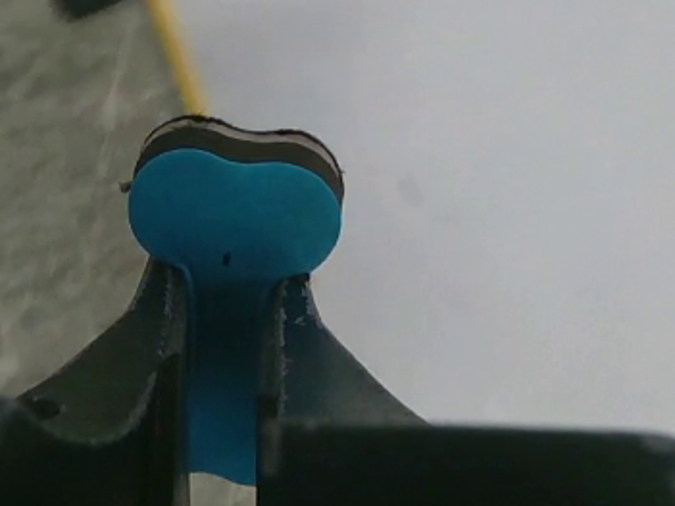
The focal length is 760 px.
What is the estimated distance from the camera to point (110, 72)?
31.2 cm

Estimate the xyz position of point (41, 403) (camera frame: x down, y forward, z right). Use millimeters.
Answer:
(16, 80, -32)

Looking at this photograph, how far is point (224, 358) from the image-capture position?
0.137m

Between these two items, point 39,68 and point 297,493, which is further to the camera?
point 39,68

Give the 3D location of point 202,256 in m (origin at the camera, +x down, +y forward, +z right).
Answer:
(0.001, 0.128, -0.023)

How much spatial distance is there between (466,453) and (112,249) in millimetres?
306

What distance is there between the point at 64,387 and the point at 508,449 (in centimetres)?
6.1

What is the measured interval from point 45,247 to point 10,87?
0.068 m

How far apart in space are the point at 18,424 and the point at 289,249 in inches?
3.52

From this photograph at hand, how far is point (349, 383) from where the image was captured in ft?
0.305

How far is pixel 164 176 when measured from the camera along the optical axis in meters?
0.123

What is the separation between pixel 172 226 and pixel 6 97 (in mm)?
201

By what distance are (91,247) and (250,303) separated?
0.694ft

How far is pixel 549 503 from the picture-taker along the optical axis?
0.040m

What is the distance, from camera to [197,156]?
0.122 m

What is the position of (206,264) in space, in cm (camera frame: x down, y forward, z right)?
(0.2, 12.8, -2.2)

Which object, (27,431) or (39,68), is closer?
(27,431)

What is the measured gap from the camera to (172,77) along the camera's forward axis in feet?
1.083

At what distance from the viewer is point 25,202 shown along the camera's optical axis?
11.83 inches

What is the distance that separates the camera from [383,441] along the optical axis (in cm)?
4.0
